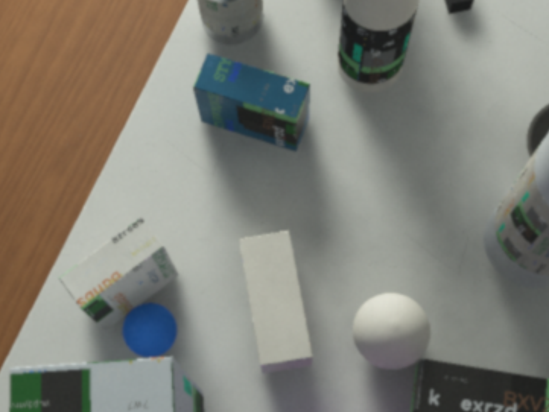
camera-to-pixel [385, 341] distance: 0.617m
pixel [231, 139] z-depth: 0.729m
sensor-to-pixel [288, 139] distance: 0.703m
